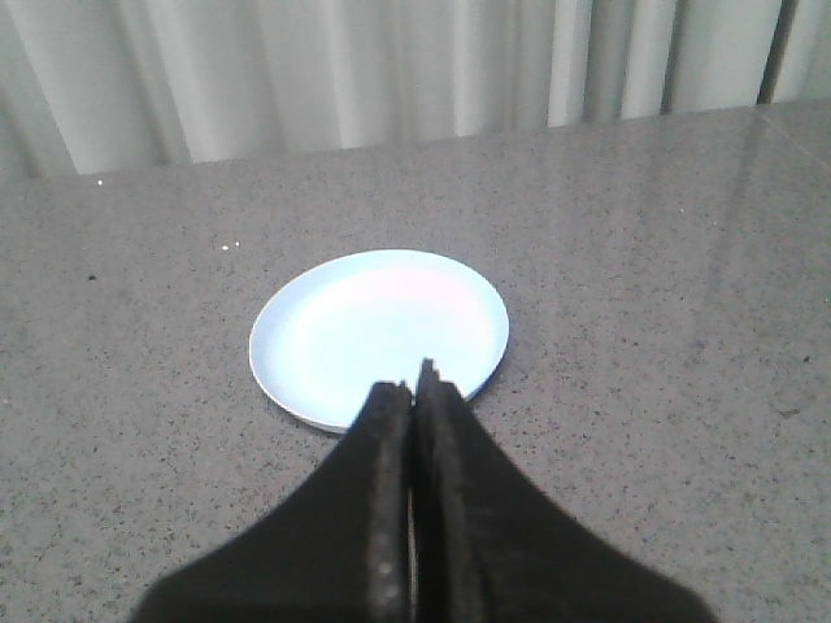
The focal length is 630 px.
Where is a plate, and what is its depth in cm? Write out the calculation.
Position in the image: (356, 323)
Opposite edges: (252, 368), (503, 301)
Size in the image = √((503 − 252)² + (368 − 301)²) = 260 px
True size ≈ 18.3 cm
Distance from the camera = focal length × true size / size in the image = 630 × 18.3 / 260 = 44.3 cm
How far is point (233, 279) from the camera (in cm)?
54.2
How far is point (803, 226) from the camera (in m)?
0.54
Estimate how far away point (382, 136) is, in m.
0.73
